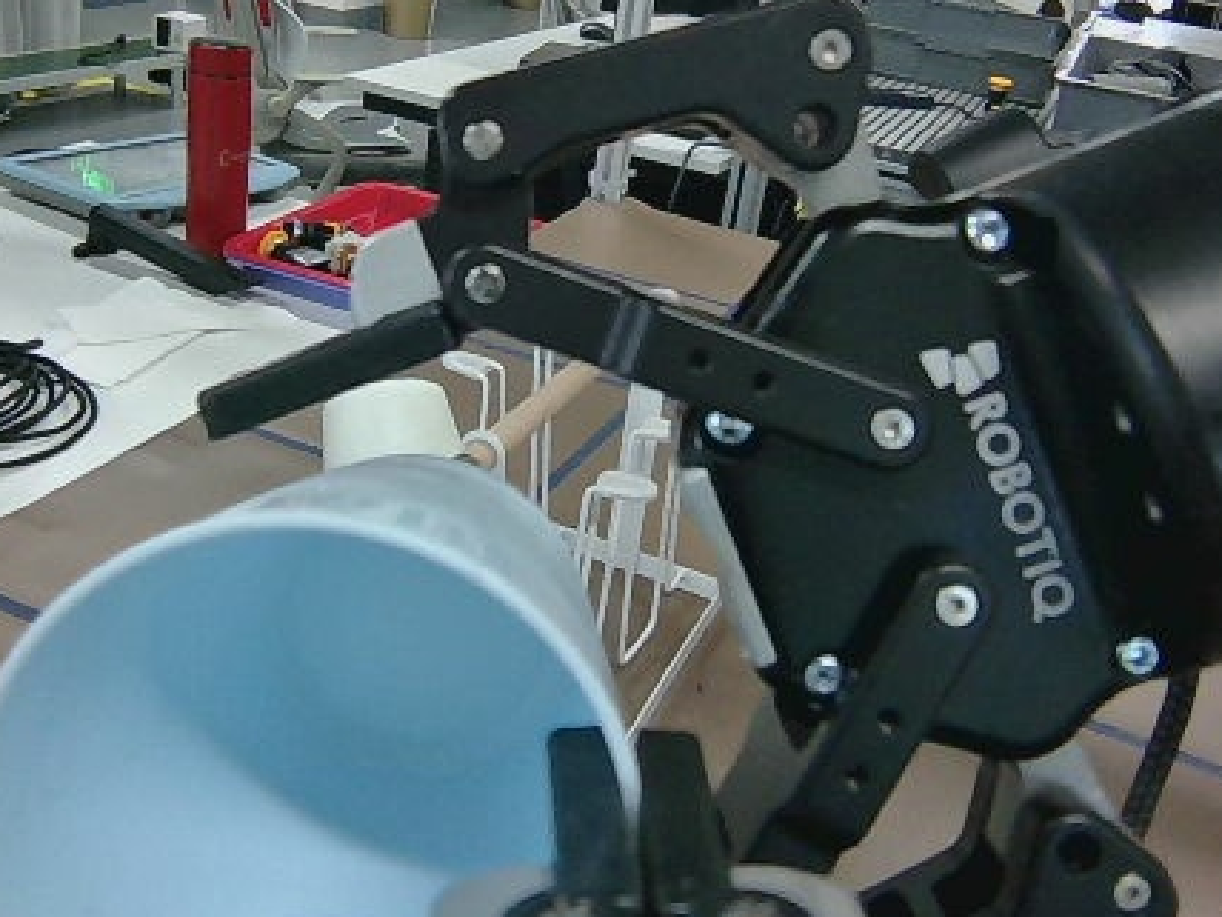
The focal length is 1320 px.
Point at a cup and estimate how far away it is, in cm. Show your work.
Position in the image: (378, 418)
Endpoints: (322, 428), (453, 414)
Apparent size = √((453 − 322)² + (428 − 414)²) = 132 px
Physical size ≈ 6.0 cm
Distance from the camera = focal length × physical size ÷ apparent size = 1320 × 6.0 ÷ 132 = 60.0 cm
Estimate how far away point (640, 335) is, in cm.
17.7
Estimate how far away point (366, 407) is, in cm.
59.4
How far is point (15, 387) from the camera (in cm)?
106.4
